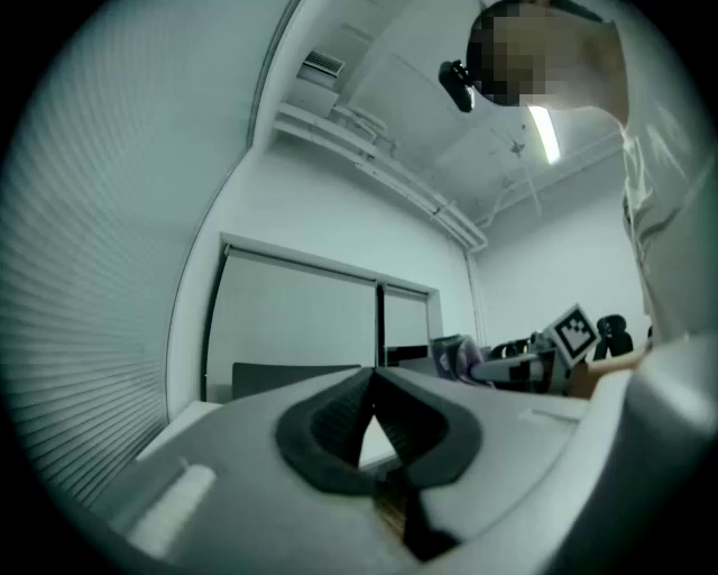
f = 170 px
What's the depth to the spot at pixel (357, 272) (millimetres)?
1525 mm

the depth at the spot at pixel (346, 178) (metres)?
1.686 m

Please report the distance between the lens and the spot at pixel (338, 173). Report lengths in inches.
64.9 in

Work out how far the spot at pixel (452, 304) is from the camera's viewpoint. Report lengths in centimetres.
211.9 cm

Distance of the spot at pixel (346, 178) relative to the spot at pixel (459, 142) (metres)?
1.670 m

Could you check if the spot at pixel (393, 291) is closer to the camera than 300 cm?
yep

